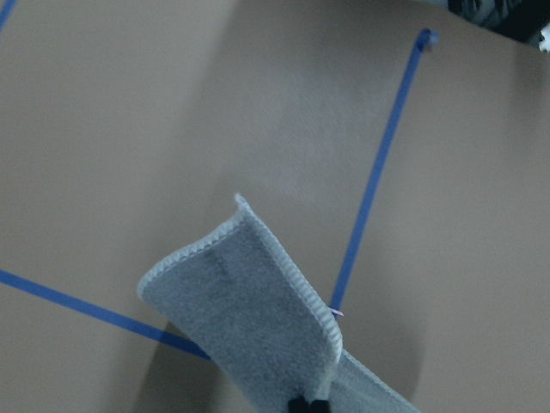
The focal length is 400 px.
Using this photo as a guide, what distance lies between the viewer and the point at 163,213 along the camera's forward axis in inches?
14.45

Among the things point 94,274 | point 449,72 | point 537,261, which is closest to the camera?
point 94,274

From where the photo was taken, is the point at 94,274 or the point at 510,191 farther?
the point at 510,191

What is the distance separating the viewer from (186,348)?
1.144ft

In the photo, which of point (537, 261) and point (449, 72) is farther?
point (449, 72)

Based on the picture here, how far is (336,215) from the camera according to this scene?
1.236ft

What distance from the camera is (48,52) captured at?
0.386 metres

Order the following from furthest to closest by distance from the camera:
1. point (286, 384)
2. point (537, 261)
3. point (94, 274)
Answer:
point (537, 261), point (94, 274), point (286, 384)

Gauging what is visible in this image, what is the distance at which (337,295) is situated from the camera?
1.196ft

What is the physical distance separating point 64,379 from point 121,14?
34.6 cm

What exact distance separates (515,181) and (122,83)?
1.305 ft

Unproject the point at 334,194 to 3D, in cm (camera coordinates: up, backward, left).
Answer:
(1.1, -38.0, -5.6)

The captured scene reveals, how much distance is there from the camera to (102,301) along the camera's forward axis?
0.351 meters

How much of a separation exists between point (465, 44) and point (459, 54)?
0.014 metres

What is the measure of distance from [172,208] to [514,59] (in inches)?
15.07

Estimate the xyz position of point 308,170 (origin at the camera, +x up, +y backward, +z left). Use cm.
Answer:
(3.3, -38.2, -3.1)

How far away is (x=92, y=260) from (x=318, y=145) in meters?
0.234

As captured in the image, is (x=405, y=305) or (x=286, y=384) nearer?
(x=286, y=384)

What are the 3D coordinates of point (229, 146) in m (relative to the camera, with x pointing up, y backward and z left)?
(0.056, -0.382, 0.045)

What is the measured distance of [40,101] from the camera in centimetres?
37.7

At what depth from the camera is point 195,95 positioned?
388mm

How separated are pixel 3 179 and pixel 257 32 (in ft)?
0.915

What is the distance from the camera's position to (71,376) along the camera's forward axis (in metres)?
0.340
